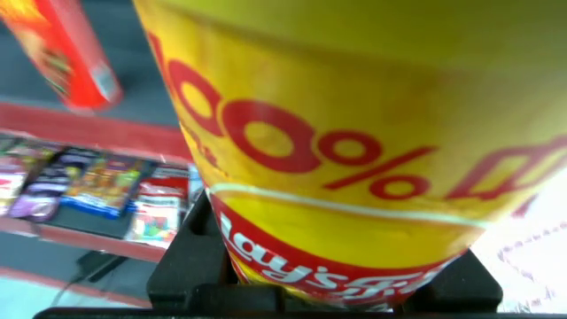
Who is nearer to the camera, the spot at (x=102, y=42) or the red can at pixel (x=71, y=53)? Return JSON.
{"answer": "red can at pixel (x=71, y=53)"}
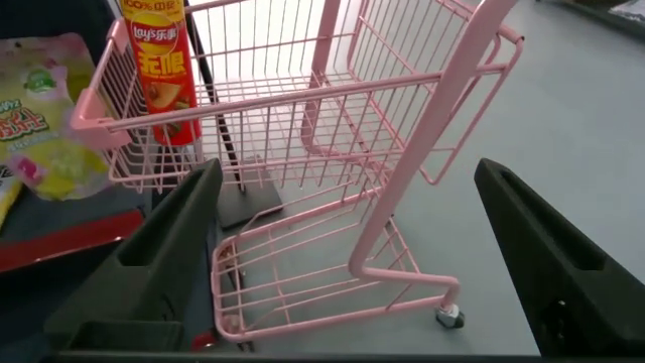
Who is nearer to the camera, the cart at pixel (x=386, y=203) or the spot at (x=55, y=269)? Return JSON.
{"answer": "cart at pixel (x=386, y=203)"}
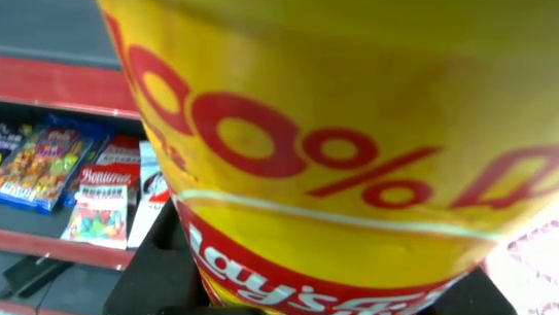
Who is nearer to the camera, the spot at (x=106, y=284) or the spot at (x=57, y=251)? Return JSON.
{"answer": "spot at (x=57, y=251)"}
